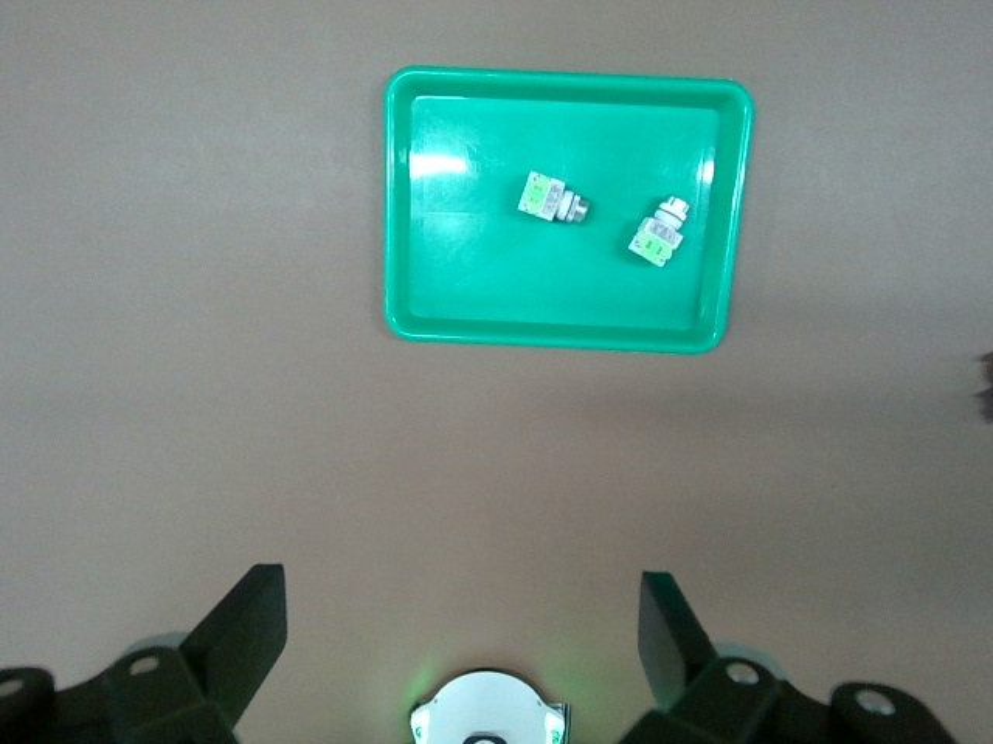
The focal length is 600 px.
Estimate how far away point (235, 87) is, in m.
0.566
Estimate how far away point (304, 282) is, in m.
0.612
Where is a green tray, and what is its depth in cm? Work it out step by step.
Pixel: (481, 272)
Endpoints: (385, 202), (740, 218)
Size in pixels = √((740 - 385)² + (218 - 202)²) = 355 px
Real size ≈ 33.7 cm
Distance = focal length · real size / size in pixels = 600 · 33.7 / 355 = 57.0 cm
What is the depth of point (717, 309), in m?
0.590
